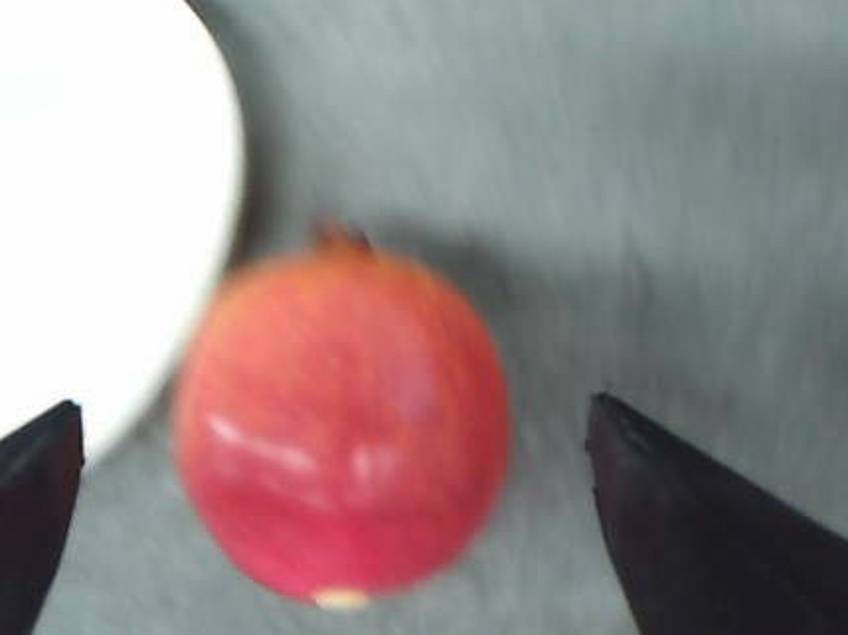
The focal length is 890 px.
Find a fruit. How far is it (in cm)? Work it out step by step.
Pixel: (344, 412)
Endpoints: (264, 262), (418, 578)
Apparent size = √((418 - 264)² + (578 - 262)²) = 352 px
Physical size ≈ 7.4 cm
Depth = focal length · physical size / apparent size = 890 · 7.4 / 352 = 18.7 cm
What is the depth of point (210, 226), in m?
0.280
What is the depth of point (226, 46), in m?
0.309
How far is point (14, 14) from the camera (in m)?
0.336
